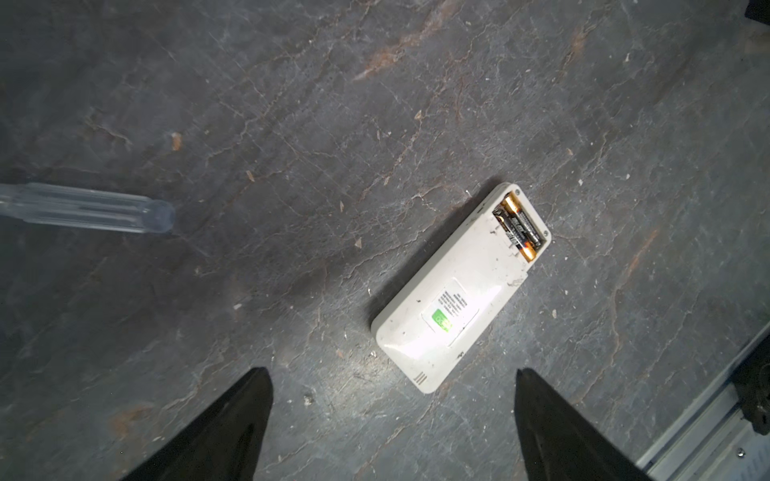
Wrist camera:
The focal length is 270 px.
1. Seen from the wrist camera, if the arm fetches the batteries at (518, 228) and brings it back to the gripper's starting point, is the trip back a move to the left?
yes
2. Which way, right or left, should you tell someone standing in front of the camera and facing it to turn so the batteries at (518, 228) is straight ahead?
left
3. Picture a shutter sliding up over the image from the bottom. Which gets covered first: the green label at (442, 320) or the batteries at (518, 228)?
the green label
